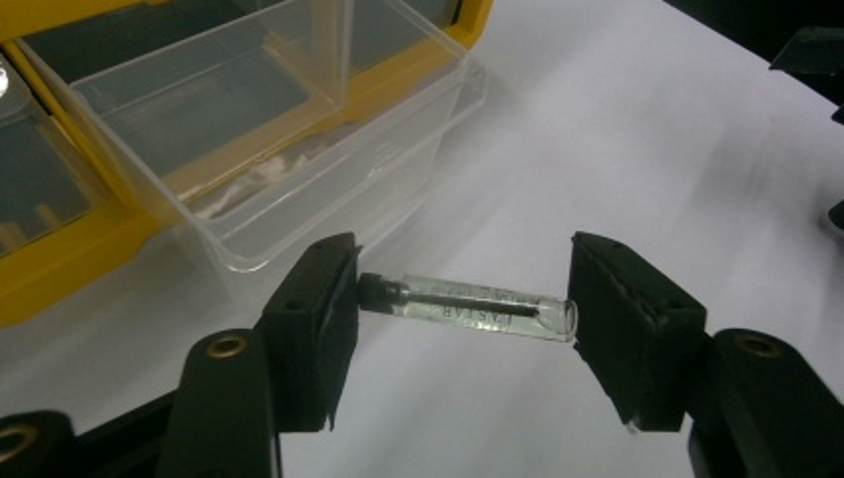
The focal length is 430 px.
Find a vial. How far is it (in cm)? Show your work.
Pixel: (478, 305)
Edge pixels: (359, 289), (576, 322)
Span in pixels = √((576 - 359)² + (322 - 289)²) = 219 px
True span ≈ 4.4 cm
Distance = focal length · true span / span in pixels = 430 · 4.4 / 219 = 8.6 cm
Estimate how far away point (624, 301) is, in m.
0.070
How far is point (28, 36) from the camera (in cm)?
13.0
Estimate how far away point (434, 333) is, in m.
0.217
